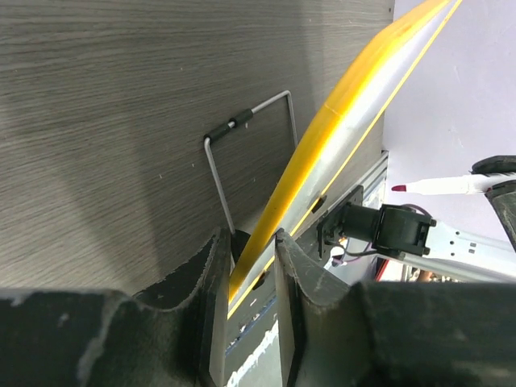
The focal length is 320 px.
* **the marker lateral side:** right
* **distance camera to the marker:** 16 cm
